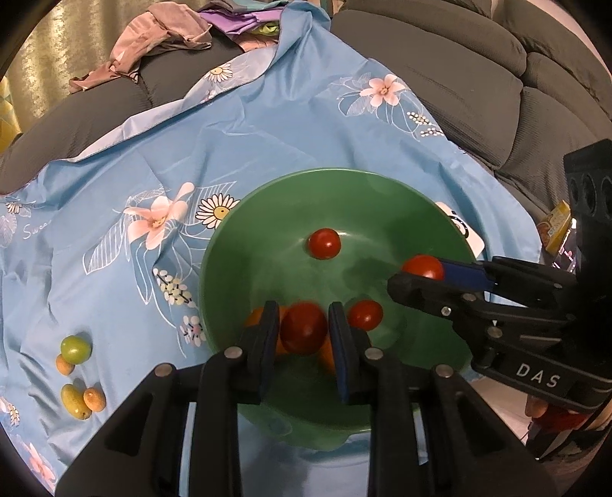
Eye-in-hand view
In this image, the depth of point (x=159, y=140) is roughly 0.37 m.
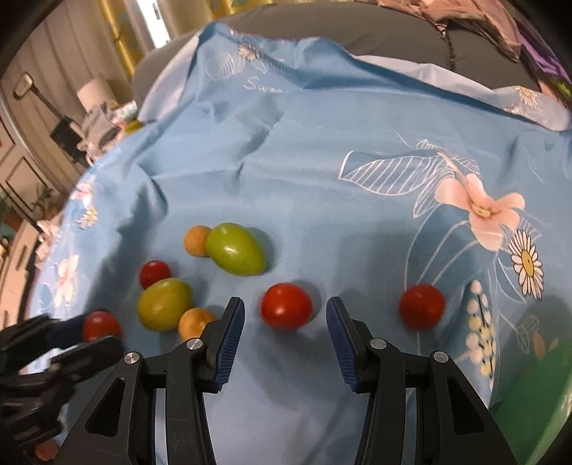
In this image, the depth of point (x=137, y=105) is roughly 0.41 m.
